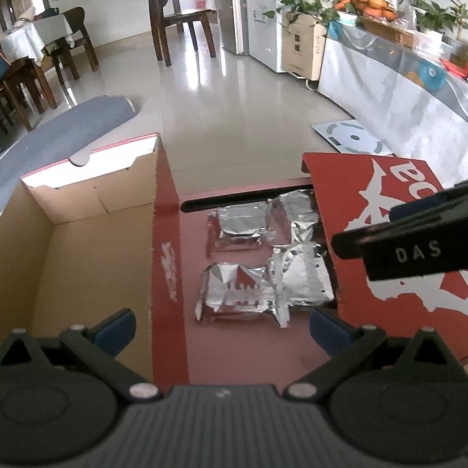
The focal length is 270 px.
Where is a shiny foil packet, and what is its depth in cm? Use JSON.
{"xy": [235, 226], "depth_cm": 32.0}
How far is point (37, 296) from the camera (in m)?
0.320
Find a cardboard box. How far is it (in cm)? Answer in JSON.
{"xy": [303, 38], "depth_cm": 97.1}
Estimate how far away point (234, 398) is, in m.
0.055
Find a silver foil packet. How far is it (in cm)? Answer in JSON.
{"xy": [237, 291], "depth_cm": 27.0}
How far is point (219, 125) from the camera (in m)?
1.017
